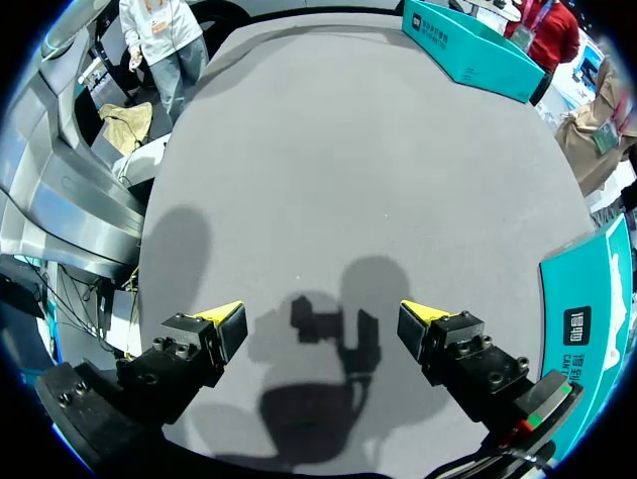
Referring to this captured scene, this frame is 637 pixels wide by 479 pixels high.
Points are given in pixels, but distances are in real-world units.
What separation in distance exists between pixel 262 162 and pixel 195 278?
17.7cm

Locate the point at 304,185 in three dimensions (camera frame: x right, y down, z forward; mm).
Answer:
(-17, -66, 255)

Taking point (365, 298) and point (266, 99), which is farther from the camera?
point (266, 99)

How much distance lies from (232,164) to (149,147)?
74.1cm

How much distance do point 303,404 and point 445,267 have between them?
0.723ft

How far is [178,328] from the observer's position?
64 mm

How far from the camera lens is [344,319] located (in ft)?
0.68

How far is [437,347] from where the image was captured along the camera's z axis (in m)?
0.07

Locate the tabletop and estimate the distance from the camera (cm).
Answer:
(328, 148), 26.9 cm

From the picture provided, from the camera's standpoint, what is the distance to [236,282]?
227 millimetres

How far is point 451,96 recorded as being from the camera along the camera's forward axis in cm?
29.3

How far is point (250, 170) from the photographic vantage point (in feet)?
0.88

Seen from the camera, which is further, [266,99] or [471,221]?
[266,99]

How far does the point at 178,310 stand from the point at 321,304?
185 millimetres

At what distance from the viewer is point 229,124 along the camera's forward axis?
0.30 meters

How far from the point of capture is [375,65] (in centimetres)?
33.2

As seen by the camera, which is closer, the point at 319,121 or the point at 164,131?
the point at 319,121

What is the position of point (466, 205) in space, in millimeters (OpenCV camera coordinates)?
(194, -42, 229)
